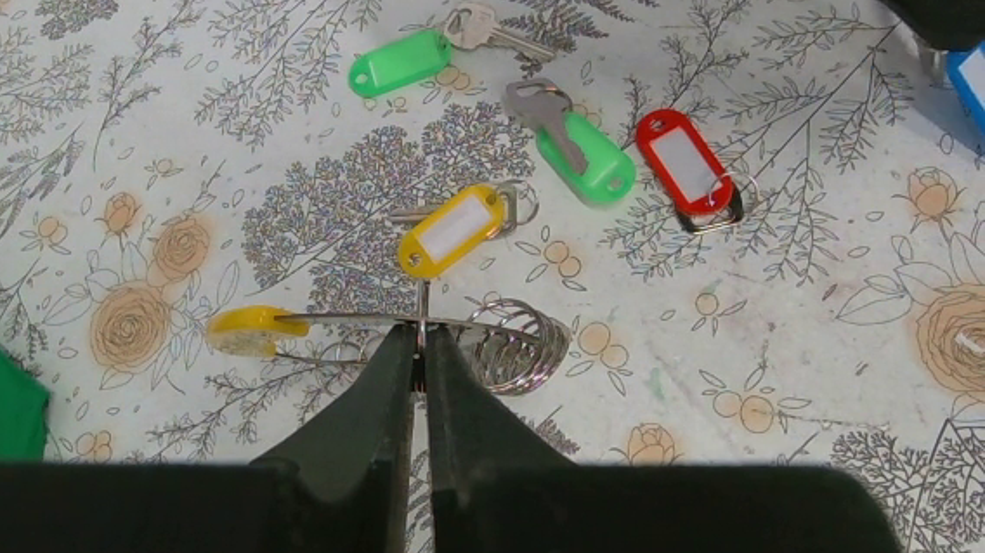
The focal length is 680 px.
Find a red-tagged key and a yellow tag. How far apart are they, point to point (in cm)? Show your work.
Red-tagged key: pixel (675, 149), depth: about 26.3 cm
Yellow tag: pixel (474, 215), depth: about 27.0 cm
Difference in the image plane: about 8.2 cm
Depth difference = 27.0 - 26.3 = 0.7 cm
Distance = sqrt(difference in the image plane^2 + depth difference^2) = sqrt(8.2^2 + 0.7^2) = 8.2 cm
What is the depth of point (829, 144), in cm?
25.5
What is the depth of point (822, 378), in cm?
23.1
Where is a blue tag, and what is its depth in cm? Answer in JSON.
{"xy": [959, 68], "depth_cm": 23.5}
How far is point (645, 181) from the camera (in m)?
0.27
